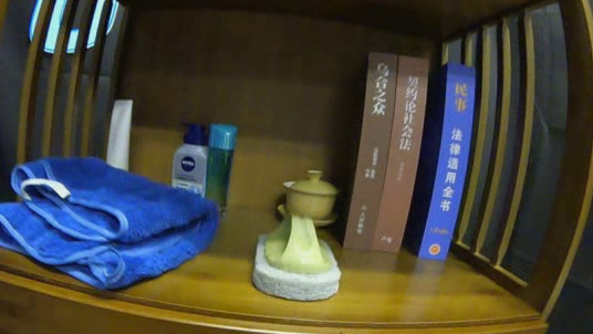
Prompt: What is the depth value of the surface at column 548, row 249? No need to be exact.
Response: around 11 in

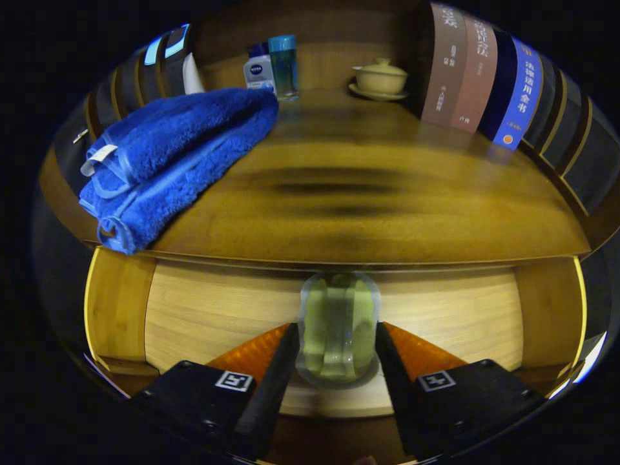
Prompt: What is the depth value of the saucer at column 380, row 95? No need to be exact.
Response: around 8 in

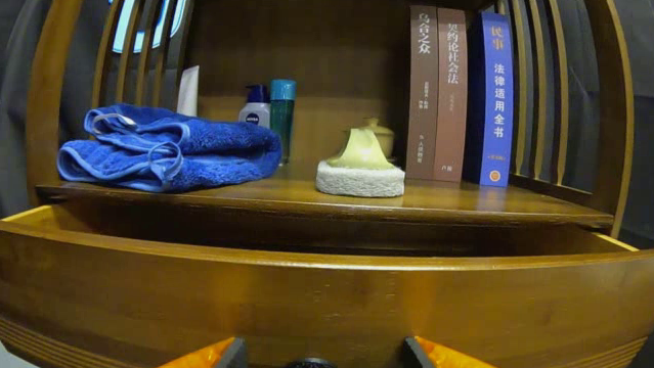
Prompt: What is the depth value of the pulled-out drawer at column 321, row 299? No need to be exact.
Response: around 5 in

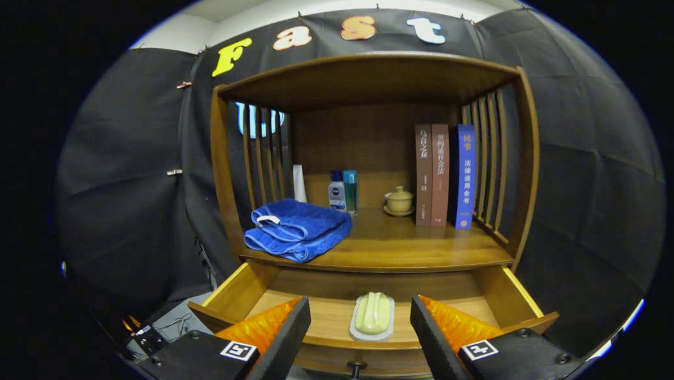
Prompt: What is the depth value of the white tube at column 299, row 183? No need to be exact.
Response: around 24 in

